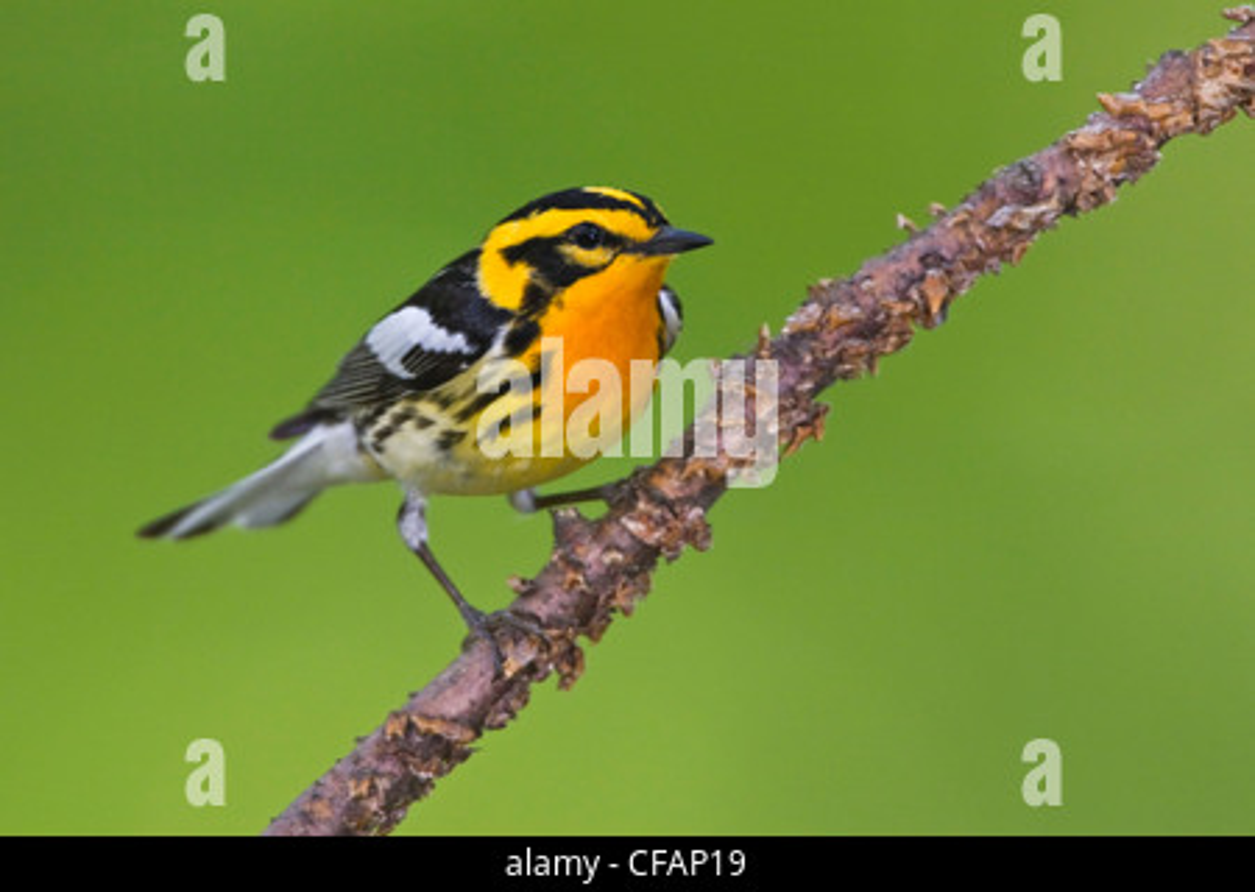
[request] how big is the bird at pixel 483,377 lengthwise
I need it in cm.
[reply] approx. 10.4 centimetres
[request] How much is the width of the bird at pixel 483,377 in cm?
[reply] approx. 4.4 centimetres
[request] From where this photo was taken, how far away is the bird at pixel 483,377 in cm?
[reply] approx. 40.1 centimetres
